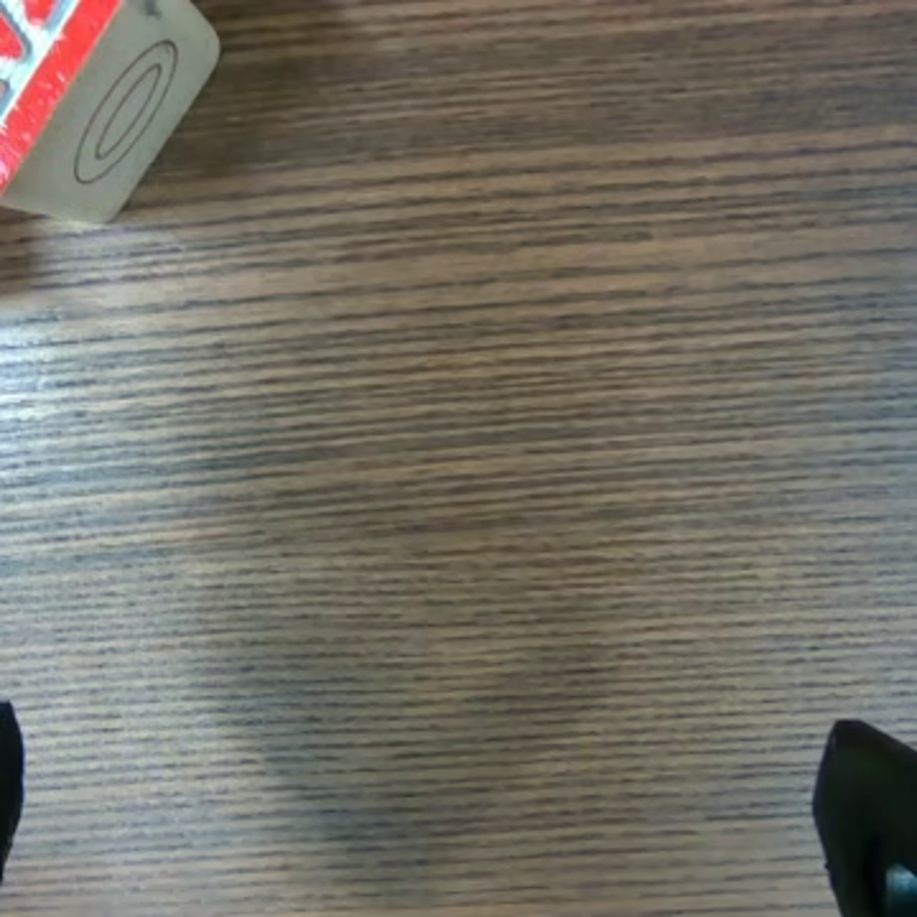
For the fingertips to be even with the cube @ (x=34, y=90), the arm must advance 1.7 centimeters.
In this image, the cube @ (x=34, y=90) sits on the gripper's left.
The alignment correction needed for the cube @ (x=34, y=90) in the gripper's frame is 3.8 centimeters left and 7.0 centimeters up.
